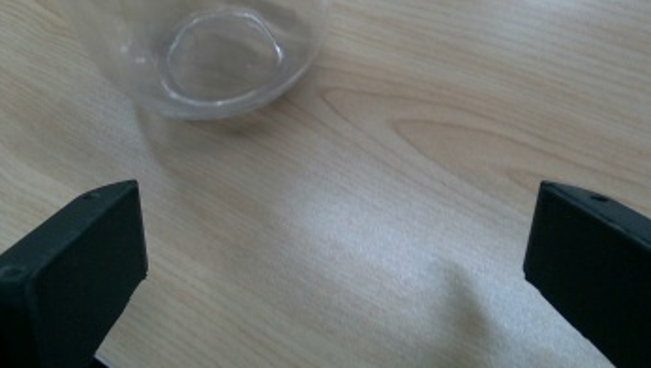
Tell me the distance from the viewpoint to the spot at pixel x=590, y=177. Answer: 5.5 in
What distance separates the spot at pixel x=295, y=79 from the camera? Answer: 5.9 in
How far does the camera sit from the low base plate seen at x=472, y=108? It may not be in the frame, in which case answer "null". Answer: null
